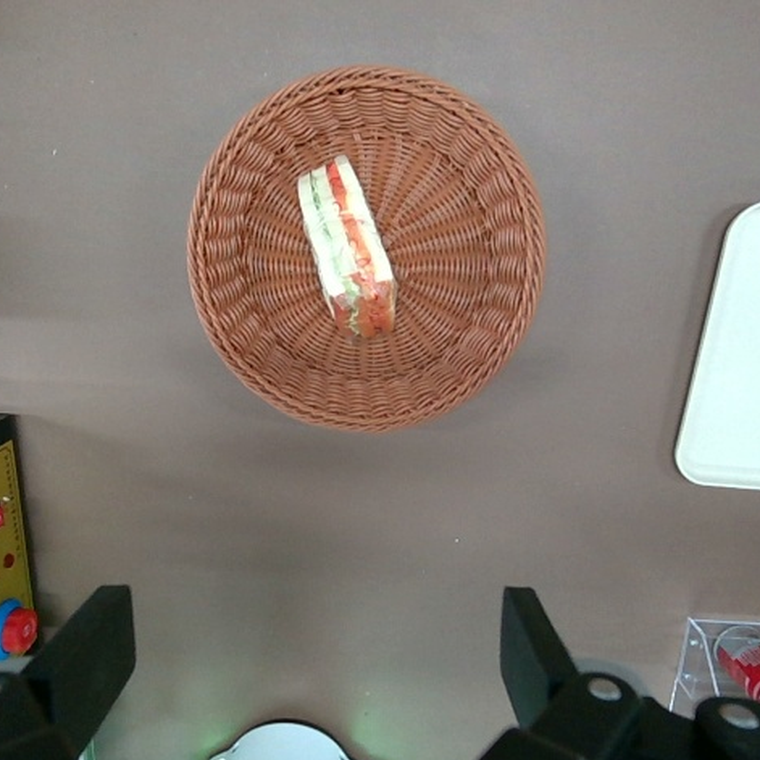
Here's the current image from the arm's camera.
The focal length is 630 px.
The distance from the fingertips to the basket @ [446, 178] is 17.7 in.
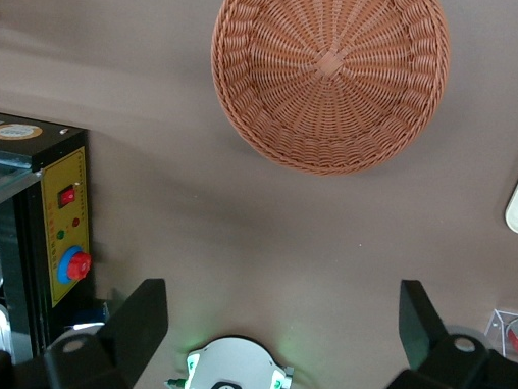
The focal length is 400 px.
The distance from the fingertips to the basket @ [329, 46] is 16.3 in.
